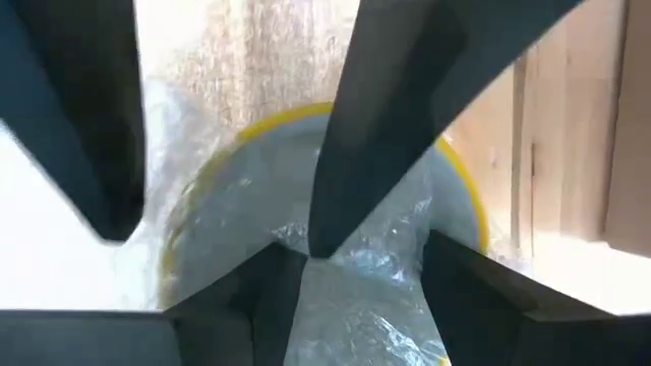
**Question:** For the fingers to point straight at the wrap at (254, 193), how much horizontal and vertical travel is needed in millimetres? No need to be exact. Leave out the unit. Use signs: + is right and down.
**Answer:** -33, -17

